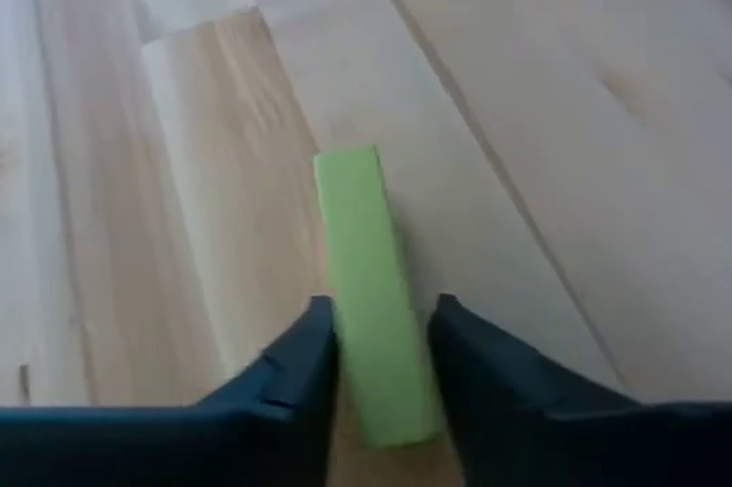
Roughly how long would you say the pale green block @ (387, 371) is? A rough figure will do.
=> 6 cm
